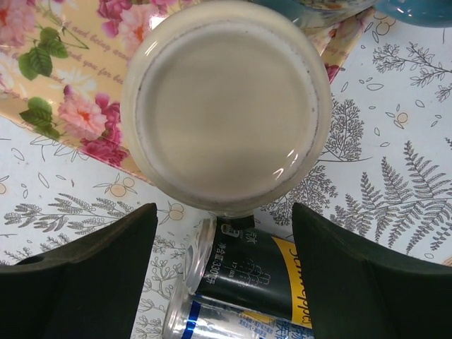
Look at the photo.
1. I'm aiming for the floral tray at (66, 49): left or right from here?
left
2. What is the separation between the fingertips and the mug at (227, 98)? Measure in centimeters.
~6.6 centimeters
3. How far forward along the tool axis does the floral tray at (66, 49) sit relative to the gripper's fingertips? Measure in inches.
~3.4 inches
